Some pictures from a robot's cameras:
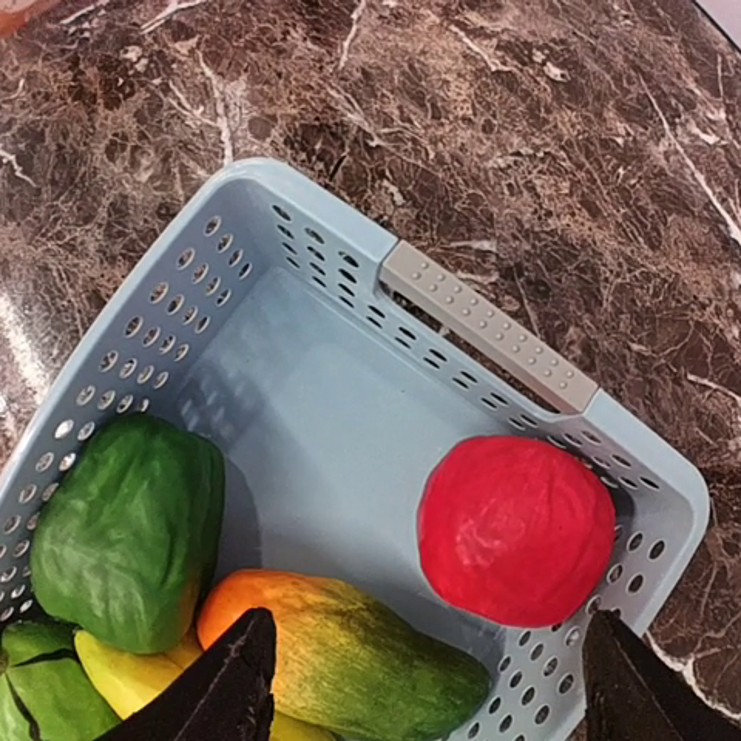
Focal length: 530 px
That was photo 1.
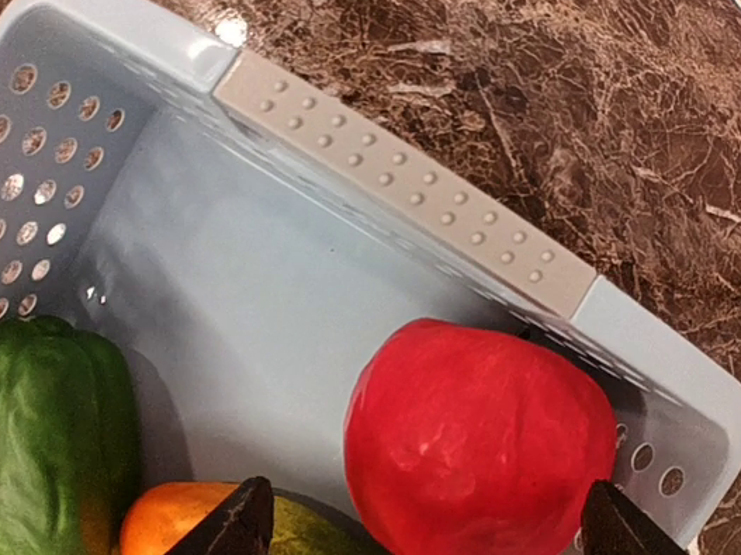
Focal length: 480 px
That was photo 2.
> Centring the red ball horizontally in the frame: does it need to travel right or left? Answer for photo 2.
left
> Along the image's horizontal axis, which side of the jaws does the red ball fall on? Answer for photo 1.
right
